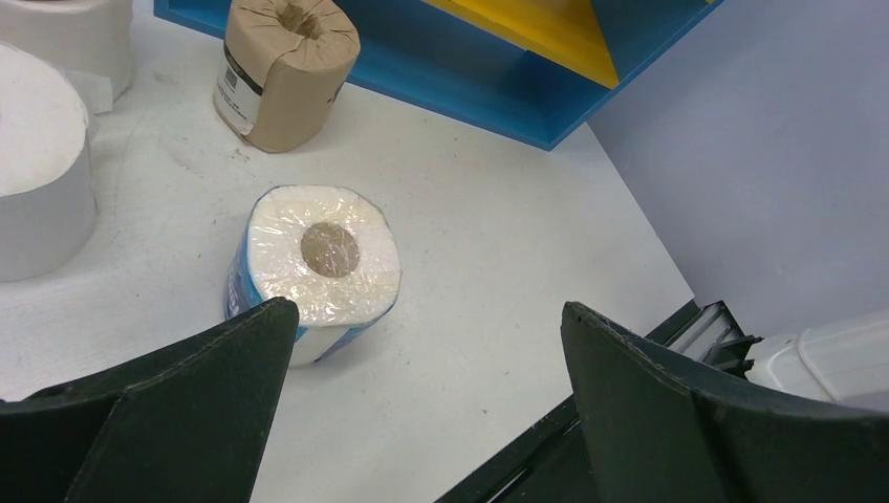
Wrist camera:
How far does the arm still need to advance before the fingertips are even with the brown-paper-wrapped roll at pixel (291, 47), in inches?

For the fingertips to be even with the brown-paper-wrapped roll at pixel (291, 47), the arm must advance 10.6 in.

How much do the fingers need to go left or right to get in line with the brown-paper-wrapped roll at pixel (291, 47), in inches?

The arm's lateral step to align the jaws with the brown-paper-wrapped roll at pixel (291, 47) is 4.6 in left.

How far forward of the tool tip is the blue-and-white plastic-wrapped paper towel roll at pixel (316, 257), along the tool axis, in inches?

The blue-and-white plastic-wrapped paper towel roll at pixel (316, 257) lies ahead of the gripper tips, along the gripper axis, by 4.0 in.

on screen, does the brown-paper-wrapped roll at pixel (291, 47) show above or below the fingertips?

The brown-paper-wrapped roll at pixel (291, 47) appears above the fingertips in the picture.

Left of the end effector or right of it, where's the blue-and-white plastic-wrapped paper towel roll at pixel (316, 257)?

In this image, the blue-and-white plastic-wrapped paper towel roll at pixel (316, 257) sits on the gripper's left.

